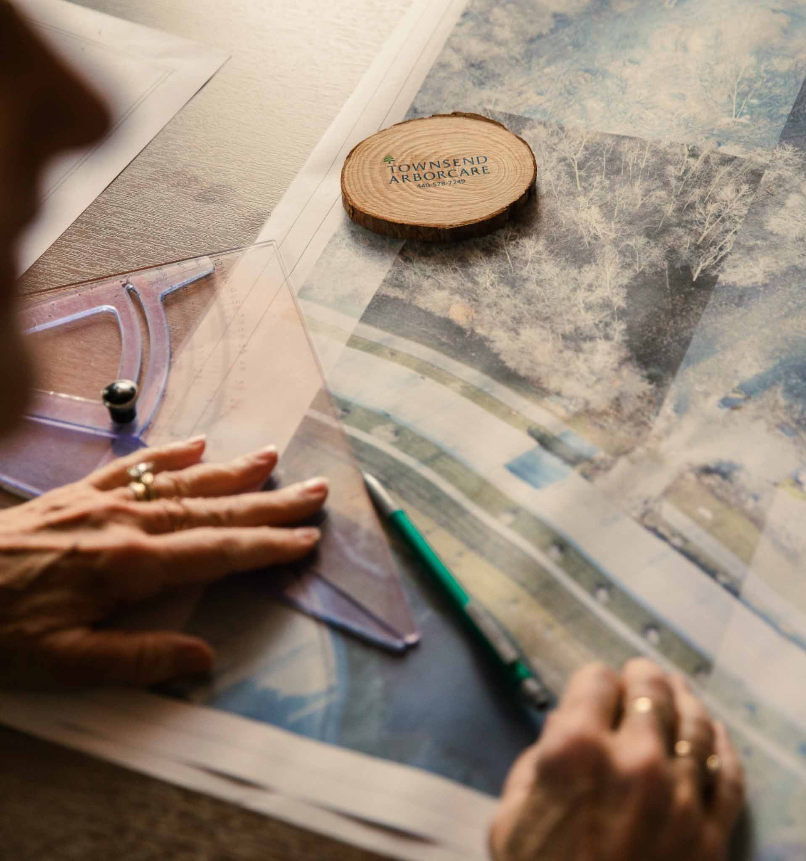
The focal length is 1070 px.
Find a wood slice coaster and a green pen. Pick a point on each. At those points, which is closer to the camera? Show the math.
Wood slice coaster: pixel (439, 178), depth ≈ 57.2 cm
Green pen: pixel (463, 602), depth ≈ 42.9 cm
Comparison: 42.9 < 57.2
Answer: green pen
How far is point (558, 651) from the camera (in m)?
0.42
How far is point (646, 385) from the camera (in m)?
0.49
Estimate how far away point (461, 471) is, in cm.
47.2
